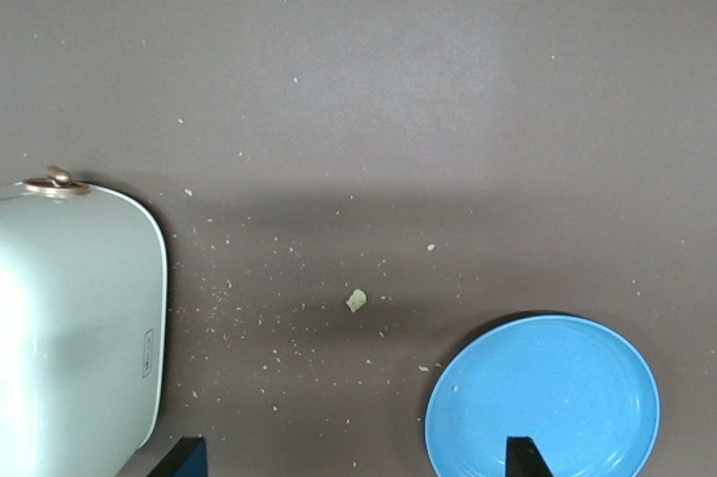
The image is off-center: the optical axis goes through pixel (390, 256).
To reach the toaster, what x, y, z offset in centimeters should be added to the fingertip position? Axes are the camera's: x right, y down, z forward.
(-16.9, -5.5, 11.5)
